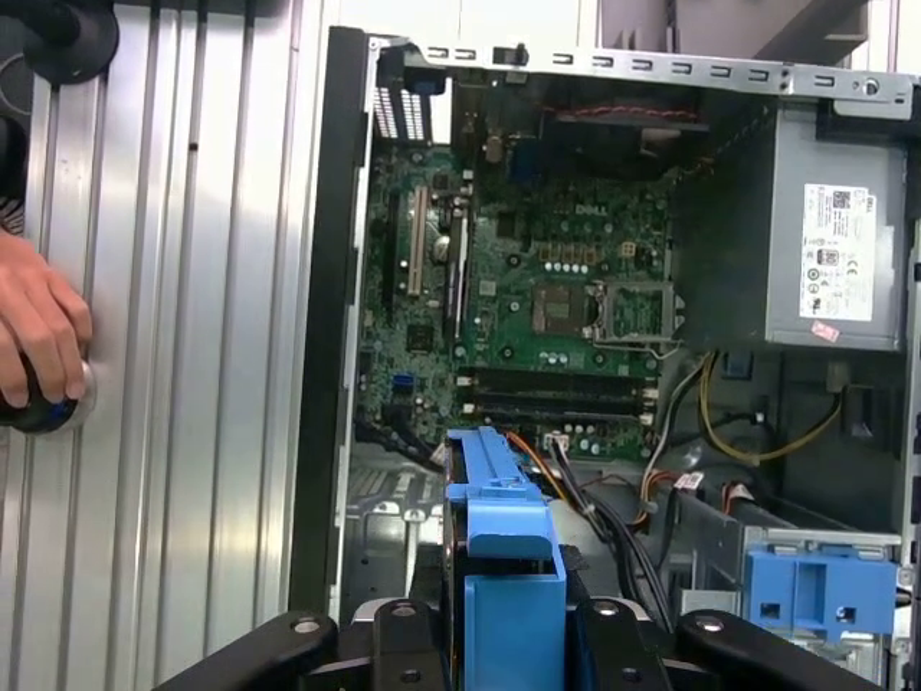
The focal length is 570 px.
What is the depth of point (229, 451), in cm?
47.6
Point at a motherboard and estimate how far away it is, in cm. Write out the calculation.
Location: (520, 303)
Opposite edges: (505, 427), (530, 174)
Size in pixels = √((530 - 505)² + (427 - 174)²) = 254 px
True size ≈ 20.6 cm
Depth = focal length × true size / size in pixels = 570 × 20.6 / 254 = 46.2 cm
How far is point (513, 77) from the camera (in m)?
0.321
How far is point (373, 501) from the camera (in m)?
0.338
